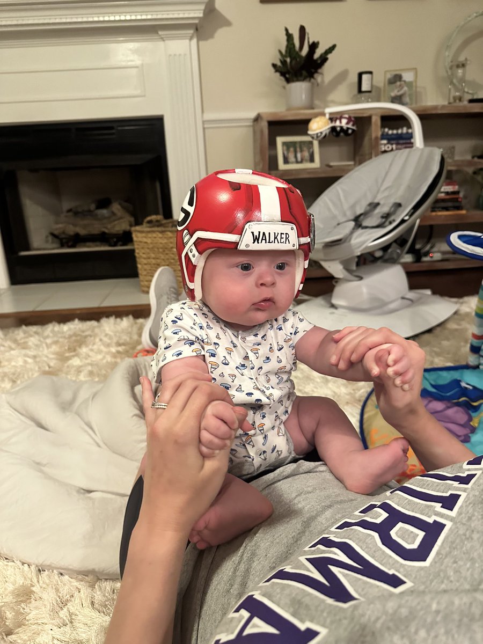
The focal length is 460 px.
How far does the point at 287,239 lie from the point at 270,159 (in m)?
2.57

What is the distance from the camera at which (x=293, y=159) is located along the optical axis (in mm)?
2775

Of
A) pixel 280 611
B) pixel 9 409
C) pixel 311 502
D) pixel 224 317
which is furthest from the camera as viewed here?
pixel 9 409

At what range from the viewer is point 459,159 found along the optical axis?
2.94 metres

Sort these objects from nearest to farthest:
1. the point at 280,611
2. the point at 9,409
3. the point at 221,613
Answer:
the point at 280,611
the point at 221,613
the point at 9,409

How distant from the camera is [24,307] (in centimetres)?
260

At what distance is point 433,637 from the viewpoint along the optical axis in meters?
0.24

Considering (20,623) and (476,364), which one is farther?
(476,364)

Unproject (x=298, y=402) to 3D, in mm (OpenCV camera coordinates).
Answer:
(102, 145, 824)

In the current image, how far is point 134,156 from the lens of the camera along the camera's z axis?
9.65 ft

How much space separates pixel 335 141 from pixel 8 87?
2.07 metres

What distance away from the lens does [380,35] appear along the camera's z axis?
115 inches

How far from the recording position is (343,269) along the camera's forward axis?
6.55 ft

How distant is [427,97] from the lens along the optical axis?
3.03m

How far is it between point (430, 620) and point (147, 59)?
3.15 metres

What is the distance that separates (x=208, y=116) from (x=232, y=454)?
2.72 m

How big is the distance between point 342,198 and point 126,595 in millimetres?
2083

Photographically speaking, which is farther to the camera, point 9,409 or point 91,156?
point 91,156

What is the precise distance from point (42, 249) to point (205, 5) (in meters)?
1.93

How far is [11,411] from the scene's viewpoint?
3.83 feet

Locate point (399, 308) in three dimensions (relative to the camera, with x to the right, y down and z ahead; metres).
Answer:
(0.71, -0.06, 2.06)

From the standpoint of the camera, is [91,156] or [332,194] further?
[91,156]

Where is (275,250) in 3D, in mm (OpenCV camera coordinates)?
(50, -105, 669)
